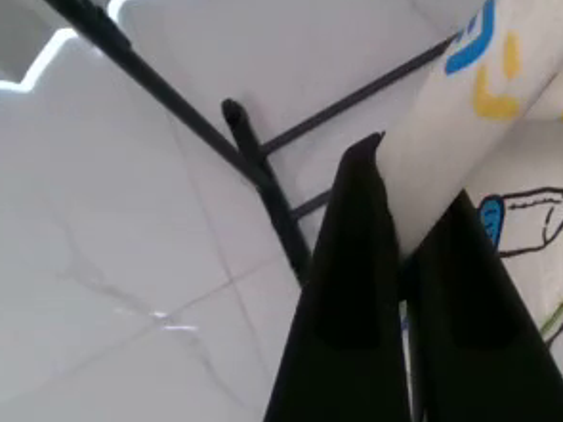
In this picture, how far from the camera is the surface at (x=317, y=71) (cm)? The depth is 112.5 centimeters.
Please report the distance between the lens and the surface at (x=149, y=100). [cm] It's 121.7 centimeters away.
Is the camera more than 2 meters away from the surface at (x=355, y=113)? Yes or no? no
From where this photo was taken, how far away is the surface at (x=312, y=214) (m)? About 1.035 meters from the camera.
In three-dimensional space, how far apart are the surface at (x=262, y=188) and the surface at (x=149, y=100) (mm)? Best guess: 349 millimeters.
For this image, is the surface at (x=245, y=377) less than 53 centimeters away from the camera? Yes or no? no
